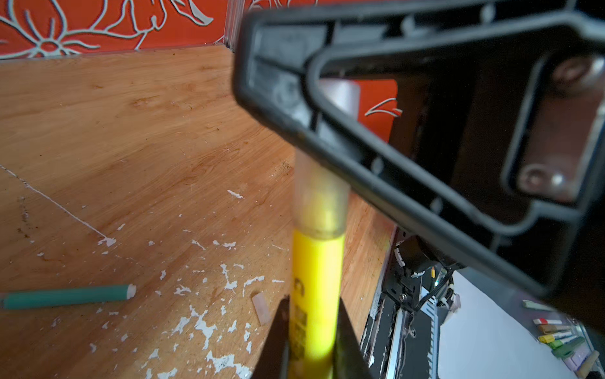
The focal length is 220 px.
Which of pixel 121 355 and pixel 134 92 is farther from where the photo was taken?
pixel 134 92

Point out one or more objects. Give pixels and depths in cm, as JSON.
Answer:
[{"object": "yellow pen", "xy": [317, 267], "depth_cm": 6.2}, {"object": "translucent pen cap", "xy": [320, 196], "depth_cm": 6.0}]

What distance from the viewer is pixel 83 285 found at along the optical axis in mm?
247

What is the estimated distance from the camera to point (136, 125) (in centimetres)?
39.3

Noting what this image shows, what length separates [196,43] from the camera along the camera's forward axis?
2.180ft

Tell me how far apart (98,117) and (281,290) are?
0.406 metres

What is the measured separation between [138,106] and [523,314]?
36.85 inches

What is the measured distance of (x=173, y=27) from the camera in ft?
1.907

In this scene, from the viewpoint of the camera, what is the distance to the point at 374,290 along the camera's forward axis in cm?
39.1

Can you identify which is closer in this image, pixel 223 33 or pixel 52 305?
pixel 52 305

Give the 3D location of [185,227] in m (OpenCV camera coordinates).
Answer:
(-0.171, 0.052, 0.325)

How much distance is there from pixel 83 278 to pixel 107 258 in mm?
25

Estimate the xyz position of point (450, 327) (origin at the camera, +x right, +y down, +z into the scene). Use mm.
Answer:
(274, 238, 406)

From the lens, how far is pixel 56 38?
421 millimetres

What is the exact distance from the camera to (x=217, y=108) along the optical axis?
50.7cm

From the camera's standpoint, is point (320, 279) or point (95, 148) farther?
point (95, 148)

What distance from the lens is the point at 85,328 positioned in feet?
0.752

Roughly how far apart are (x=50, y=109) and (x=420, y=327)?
0.692 metres
